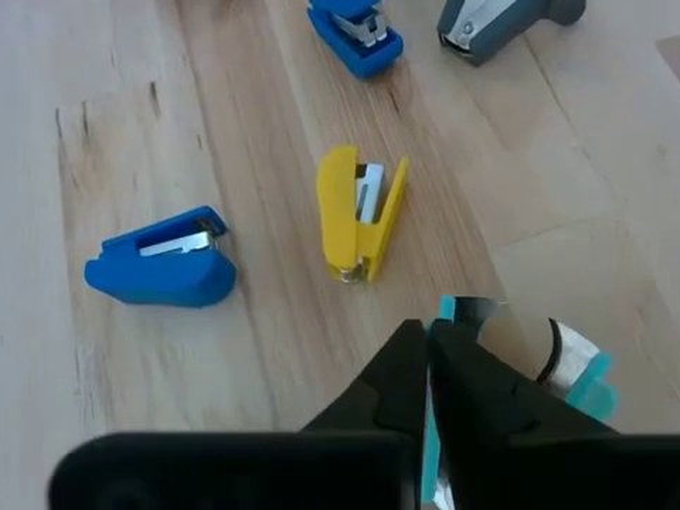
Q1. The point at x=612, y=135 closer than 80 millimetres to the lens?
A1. No.

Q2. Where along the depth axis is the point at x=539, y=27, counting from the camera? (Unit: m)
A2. Its depth is about 0.165 metres.

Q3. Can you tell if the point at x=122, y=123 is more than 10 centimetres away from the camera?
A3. Yes.

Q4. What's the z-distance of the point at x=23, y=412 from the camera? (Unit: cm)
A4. 14.5 centimetres from the camera.

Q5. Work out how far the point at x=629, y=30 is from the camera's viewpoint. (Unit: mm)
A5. It's 160 millimetres away.

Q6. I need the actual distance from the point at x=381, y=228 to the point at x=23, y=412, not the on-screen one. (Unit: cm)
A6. Roughly 12.0 centimetres.

